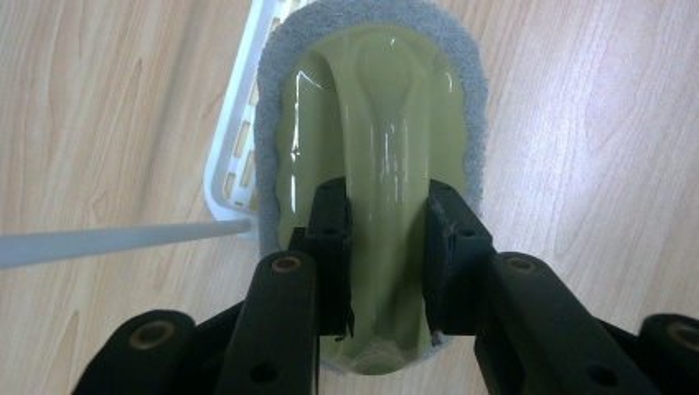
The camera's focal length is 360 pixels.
Check whether the camera can see a pale green scrubber. Yep
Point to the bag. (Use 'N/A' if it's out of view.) N/A
How much distance separates the camera from the surface at <429, 239> (millimeters)? Approximately 90 mm
Tell me which of the surface at <340, 226> and the surface at <666, 43> sits nearer to the lens. The surface at <340, 226>
Locate the small white slotted rack with one point. (Use 'N/A' if it's out of view.) <226, 165>
